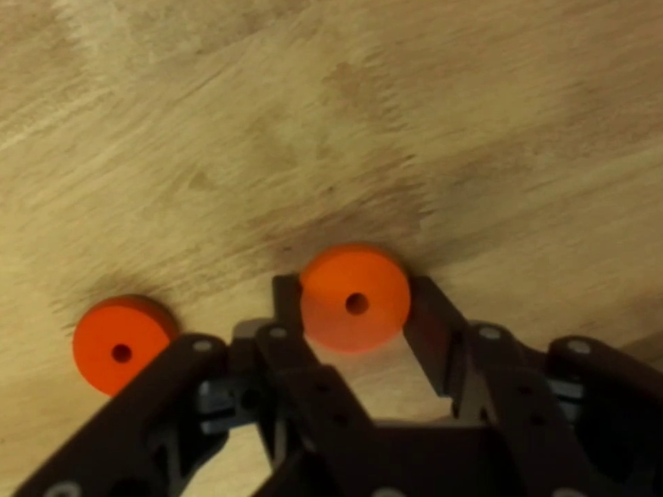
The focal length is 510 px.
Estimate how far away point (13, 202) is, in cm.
17.3
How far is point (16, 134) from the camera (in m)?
0.166
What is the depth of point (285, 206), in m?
0.166
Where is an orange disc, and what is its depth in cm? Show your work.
Pixel: (354, 281)
Edges: (354, 244), (357, 352)
Span in the image = sqrt((357 - 354)^2 + (352 - 244)^2) = 108 px
Real span ≈ 3.5 cm
Depth = focal length * real span / span in the image = 510 * 3.5 / 108 = 16.5 cm
